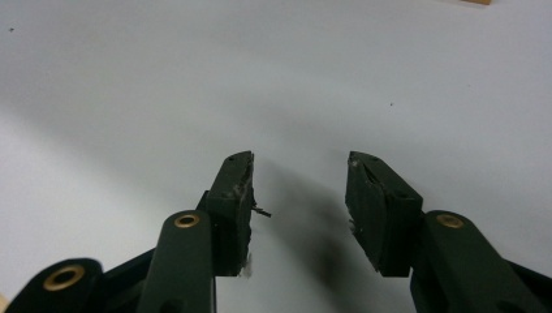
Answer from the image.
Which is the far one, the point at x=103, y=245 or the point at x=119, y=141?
point at x=119, y=141
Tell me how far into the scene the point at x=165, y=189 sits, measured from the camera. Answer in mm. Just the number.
133
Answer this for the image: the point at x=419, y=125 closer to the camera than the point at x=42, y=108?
yes
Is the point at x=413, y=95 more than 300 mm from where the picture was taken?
no
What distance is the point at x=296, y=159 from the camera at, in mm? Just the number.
131
